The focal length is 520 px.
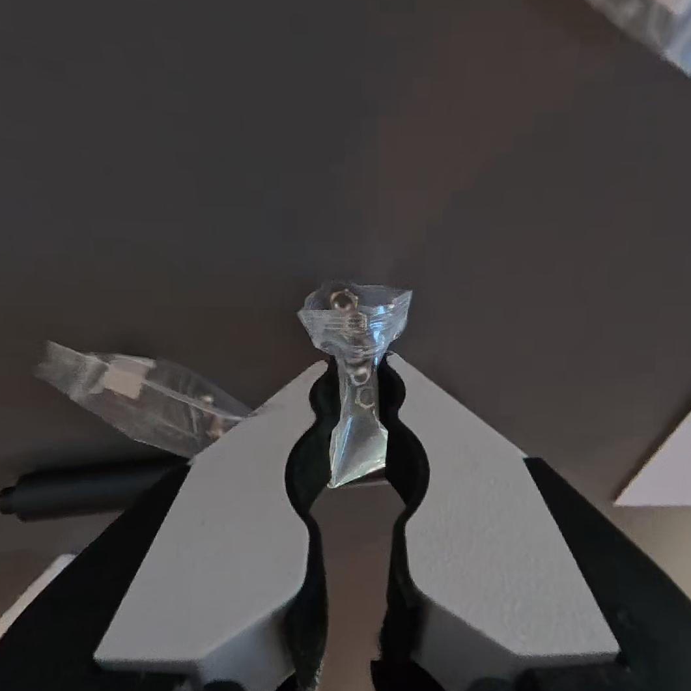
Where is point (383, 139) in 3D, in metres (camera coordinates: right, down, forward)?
(0.009, -0.044, 0.122)

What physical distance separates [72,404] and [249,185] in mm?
88

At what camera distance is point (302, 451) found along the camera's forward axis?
3.87 inches

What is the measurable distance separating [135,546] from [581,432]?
0.166m

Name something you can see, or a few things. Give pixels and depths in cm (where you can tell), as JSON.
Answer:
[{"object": "small clear zip bag", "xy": [352, 323]}, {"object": "dark table", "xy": [146, 154], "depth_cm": 12.0}]

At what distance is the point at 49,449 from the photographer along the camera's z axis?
0.170m

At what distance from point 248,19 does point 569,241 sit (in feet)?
0.300

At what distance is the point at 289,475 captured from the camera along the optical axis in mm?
92

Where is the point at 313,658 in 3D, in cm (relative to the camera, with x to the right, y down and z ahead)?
(-0.5, 4.8, 7.4)

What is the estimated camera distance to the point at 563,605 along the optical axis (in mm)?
65

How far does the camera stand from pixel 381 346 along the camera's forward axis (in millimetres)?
129

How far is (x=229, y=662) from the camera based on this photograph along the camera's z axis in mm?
61

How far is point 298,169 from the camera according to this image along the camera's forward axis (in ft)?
0.409

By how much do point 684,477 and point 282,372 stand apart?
0.182 meters

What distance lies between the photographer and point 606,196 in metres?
0.135
